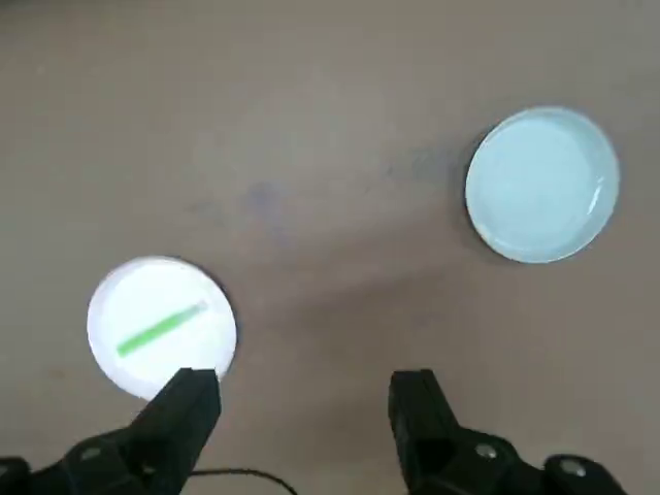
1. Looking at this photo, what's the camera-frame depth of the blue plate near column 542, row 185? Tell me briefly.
Estimated at 49.0 centimetres.
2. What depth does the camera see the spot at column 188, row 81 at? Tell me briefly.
Estimated at 47.1 centimetres.
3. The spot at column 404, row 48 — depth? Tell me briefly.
Estimated at 47.1 centimetres.
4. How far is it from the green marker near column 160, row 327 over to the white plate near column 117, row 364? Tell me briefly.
Somewhere around 7.6 centimetres.
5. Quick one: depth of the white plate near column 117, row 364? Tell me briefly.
The depth is 50.8 centimetres.
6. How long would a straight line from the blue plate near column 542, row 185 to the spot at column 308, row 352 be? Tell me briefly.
Somewhere around 36.1 centimetres.
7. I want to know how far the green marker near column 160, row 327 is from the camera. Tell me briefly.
Roughly 50.4 centimetres from the viewpoint.
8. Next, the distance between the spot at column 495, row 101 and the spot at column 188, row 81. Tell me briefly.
That's roughly 36.9 centimetres.
